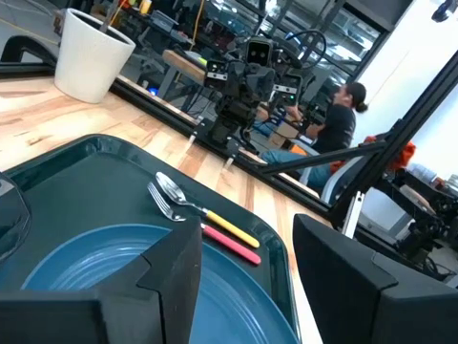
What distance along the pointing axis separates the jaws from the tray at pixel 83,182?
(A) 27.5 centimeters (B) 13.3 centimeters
(A)
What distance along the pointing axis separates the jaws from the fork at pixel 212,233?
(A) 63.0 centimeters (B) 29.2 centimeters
(B)
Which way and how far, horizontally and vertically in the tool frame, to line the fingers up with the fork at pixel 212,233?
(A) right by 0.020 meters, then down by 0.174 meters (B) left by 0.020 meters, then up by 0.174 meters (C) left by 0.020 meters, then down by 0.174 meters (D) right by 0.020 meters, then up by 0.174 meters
(C)
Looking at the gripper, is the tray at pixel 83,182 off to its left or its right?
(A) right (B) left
(B)
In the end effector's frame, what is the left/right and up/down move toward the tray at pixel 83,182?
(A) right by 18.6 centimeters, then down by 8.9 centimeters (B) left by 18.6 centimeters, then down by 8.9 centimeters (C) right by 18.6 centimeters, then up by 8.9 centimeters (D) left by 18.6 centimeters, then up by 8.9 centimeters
(B)
